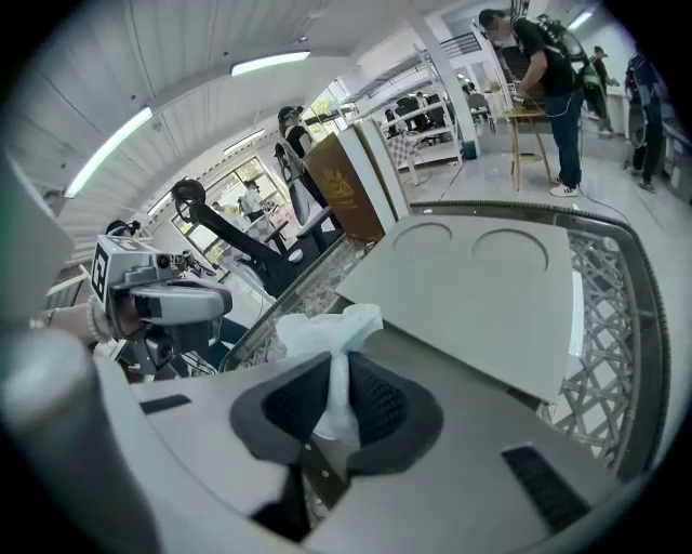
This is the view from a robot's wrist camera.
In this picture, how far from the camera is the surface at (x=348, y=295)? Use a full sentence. The camera depth at the surface at (x=348, y=295) is 19.7 cm.
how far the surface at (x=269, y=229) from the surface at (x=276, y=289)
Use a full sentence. distance from the surface at (x=269, y=229) to the surface at (x=276, y=289) is roughly 75.3 cm
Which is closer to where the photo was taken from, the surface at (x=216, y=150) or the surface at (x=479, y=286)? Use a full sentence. Comparing how far the surface at (x=216, y=150) and the surface at (x=479, y=286) are from the camera, the nearer is the surface at (x=479, y=286).
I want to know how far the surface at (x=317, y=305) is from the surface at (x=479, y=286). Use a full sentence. The estimated distance from the surface at (x=479, y=286) to the surface at (x=317, y=305) is 27.0 cm.
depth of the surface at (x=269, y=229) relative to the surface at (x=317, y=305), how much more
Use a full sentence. The distance from the camera to the surface at (x=269, y=229) minus the distance to the surface at (x=317, y=305) comes out to 110.5 cm.
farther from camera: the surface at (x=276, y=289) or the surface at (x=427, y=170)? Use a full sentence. Of the surface at (x=276, y=289) and the surface at (x=427, y=170), the camera is farther from the surface at (x=427, y=170).
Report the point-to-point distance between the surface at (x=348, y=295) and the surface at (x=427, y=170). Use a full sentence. distance from the surface at (x=348, y=295) to the surface at (x=427, y=170) is roughly 315.3 cm
